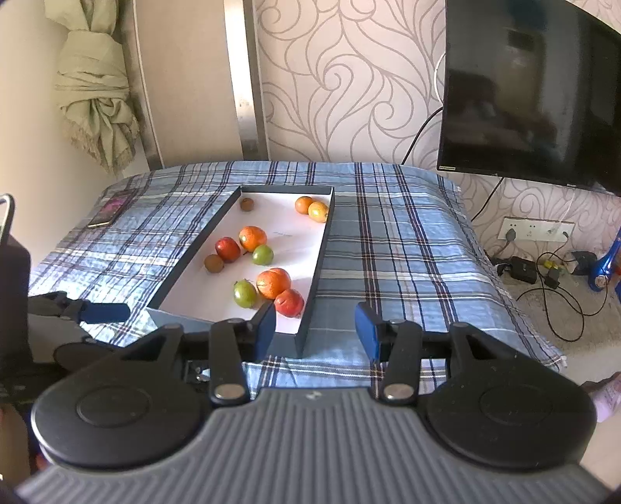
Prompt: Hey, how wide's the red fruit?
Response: 3.1cm

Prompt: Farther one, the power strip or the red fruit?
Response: the power strip

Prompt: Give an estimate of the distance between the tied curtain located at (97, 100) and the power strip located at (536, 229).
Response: 143.1cm

